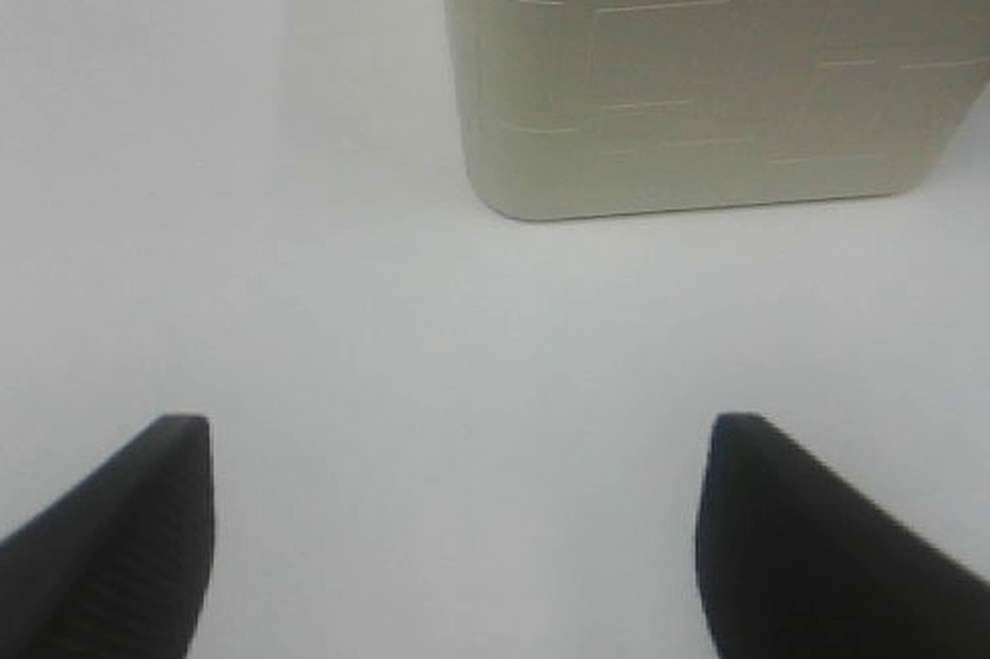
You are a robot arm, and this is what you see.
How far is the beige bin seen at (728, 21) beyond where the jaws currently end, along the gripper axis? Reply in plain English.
Measured along the approach axis, the fingertips are short of the beige bin by 252 mm.
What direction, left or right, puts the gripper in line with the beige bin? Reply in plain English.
With the gripper as reference, the beige bin sits to the right.
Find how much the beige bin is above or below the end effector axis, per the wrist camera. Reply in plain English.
In the eye-in-hand camera, the up/down gap between the gripper's aim and the beige bin is 14 mm up.
